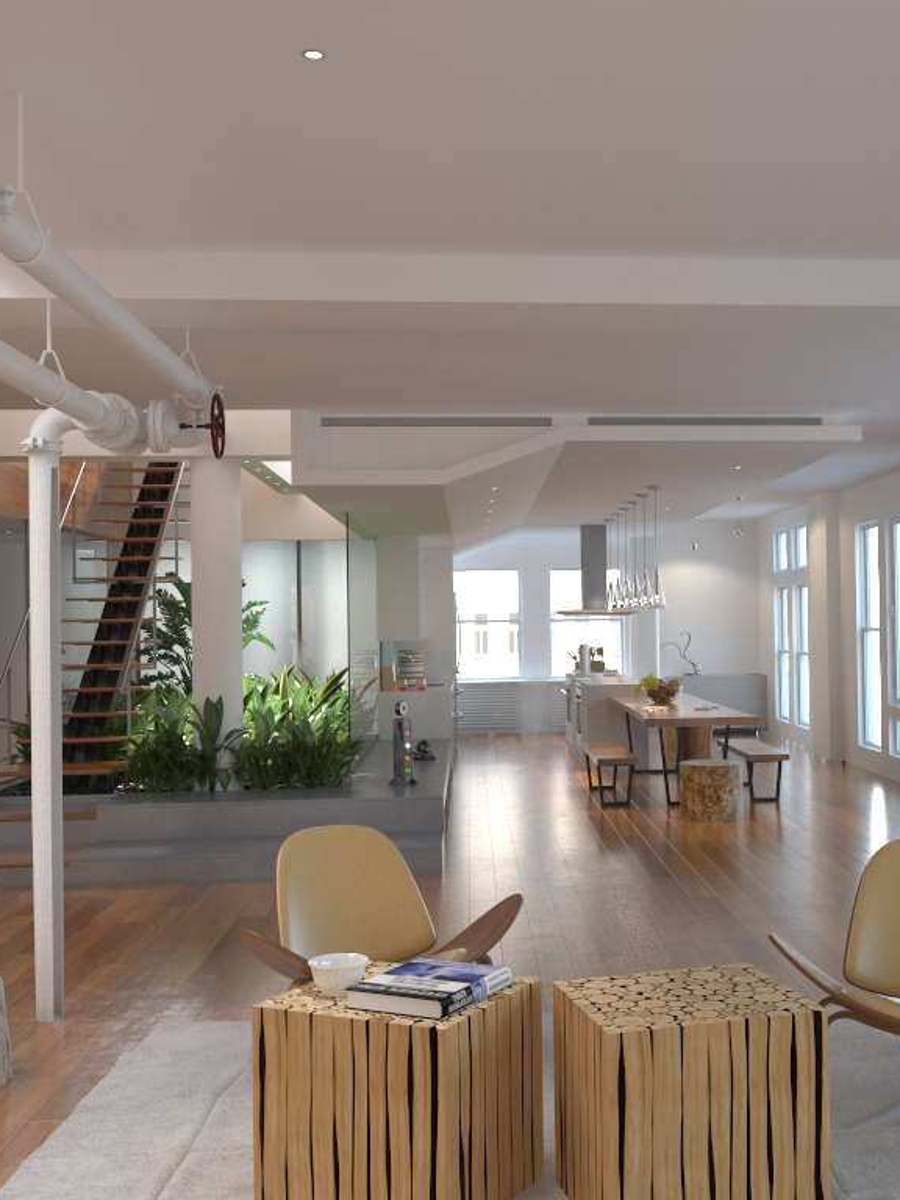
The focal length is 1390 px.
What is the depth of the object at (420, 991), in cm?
346.4
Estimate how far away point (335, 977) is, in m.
3.482
